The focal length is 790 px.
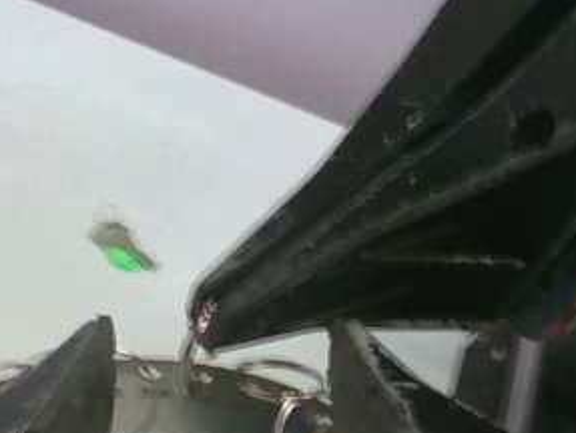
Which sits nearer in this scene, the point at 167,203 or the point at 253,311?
the point at 253,311

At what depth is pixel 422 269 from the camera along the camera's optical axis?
19.0 centimetres

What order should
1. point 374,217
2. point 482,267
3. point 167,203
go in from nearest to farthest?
point 374,217
point 482,267
point 167,203

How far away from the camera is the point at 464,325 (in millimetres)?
205

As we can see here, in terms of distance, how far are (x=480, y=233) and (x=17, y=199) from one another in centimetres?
44.2

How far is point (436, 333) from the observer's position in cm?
57.7

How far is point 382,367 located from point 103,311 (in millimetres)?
399

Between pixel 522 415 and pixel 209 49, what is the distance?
530 mm

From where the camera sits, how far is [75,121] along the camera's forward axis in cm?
66.0

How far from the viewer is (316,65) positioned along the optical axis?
33.11 inches

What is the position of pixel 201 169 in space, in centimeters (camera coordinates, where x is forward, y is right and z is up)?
(65.4, -7.3, 3.9)

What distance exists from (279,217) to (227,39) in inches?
28.10

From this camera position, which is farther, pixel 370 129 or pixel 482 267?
pixel 482 267

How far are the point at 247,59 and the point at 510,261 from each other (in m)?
0.698

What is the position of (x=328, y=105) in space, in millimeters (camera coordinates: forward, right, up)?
(859, 42, 120)

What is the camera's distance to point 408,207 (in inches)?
6.47

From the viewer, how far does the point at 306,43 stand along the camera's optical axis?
2.728 feet

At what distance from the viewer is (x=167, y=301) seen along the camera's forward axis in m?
0.516

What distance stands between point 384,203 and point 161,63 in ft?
2.161

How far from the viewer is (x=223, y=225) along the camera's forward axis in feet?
1.969

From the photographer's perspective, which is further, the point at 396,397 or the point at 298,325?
the point at 298,325

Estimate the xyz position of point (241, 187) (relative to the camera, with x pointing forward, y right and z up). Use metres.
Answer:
(0.648, -0.039, 0.024)

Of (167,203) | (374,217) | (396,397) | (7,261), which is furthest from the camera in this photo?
(167,203)
